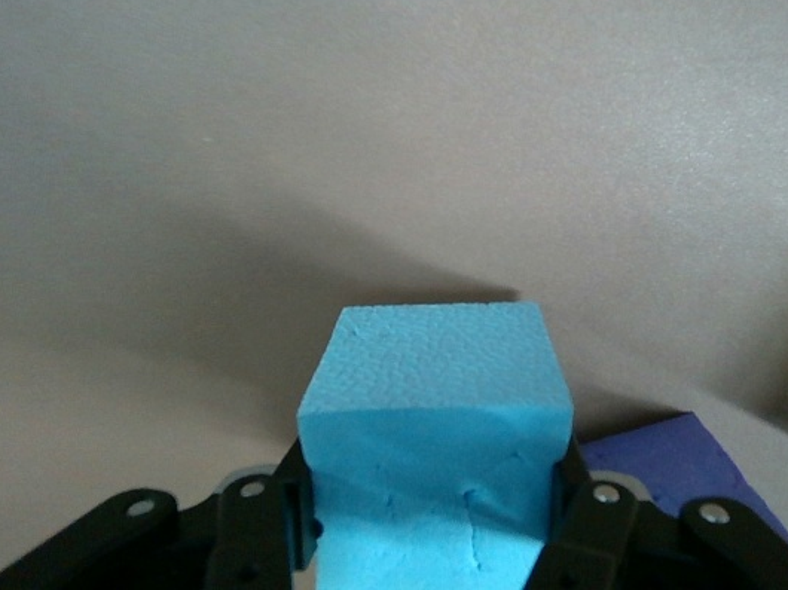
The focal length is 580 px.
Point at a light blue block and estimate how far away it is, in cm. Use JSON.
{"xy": [434, 415], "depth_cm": 12.1}
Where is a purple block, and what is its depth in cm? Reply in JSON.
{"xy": [675, 456], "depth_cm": 18.0}
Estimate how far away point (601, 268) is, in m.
0.183
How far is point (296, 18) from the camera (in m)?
0.158
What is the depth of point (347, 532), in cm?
12.7
